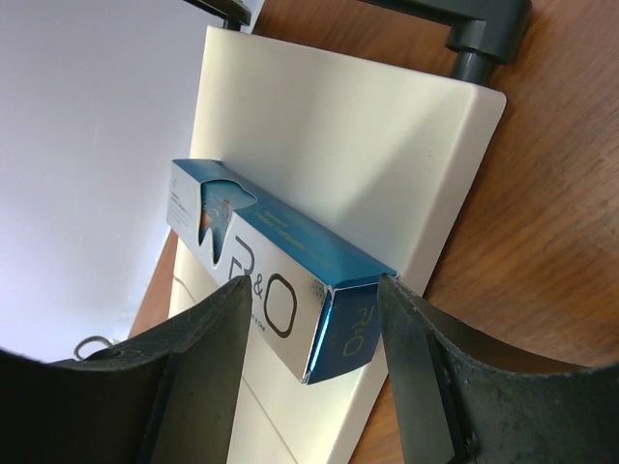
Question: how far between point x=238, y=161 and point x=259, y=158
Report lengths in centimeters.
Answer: 2.8 centimeters.

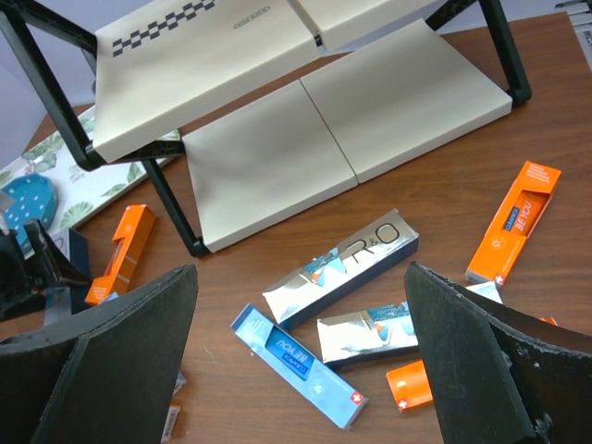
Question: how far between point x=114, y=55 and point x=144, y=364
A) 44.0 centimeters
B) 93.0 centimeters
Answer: A)

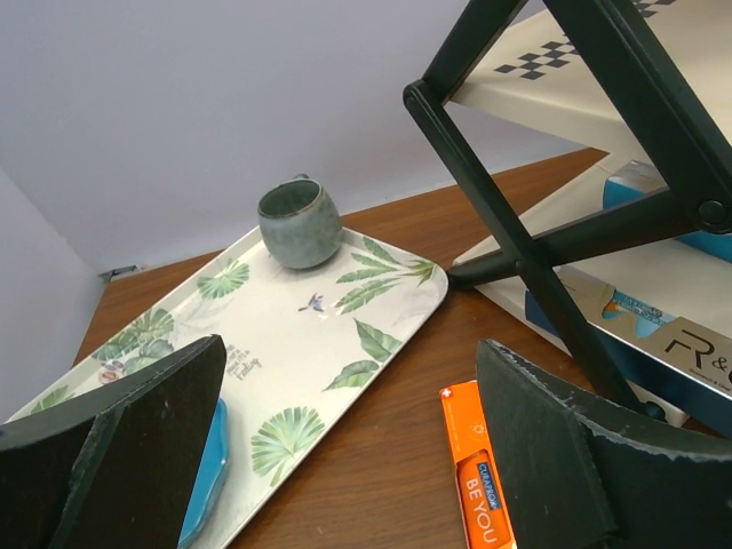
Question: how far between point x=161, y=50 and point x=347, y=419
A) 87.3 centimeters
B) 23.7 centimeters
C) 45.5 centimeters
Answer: C)

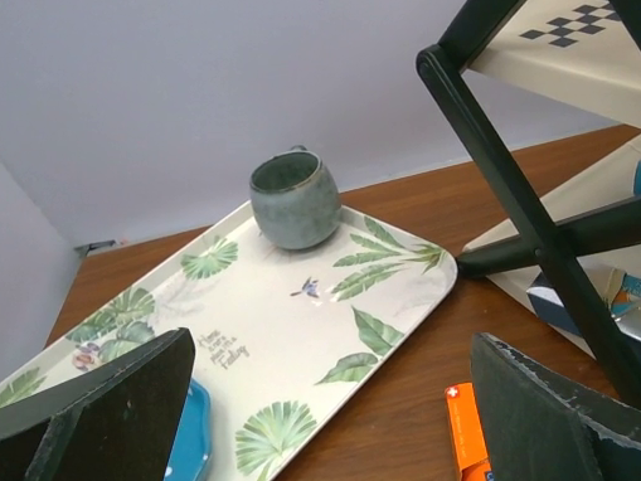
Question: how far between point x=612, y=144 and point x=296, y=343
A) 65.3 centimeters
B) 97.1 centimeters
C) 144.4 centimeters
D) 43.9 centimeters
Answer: D)

